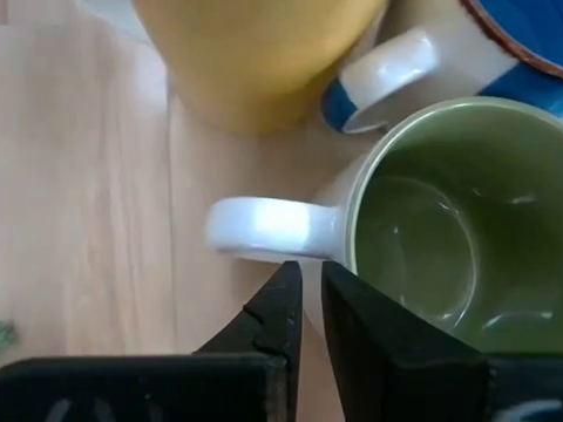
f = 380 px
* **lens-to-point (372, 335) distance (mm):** 68
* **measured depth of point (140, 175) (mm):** 233
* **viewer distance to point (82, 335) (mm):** 215
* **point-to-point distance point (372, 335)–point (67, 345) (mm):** 207
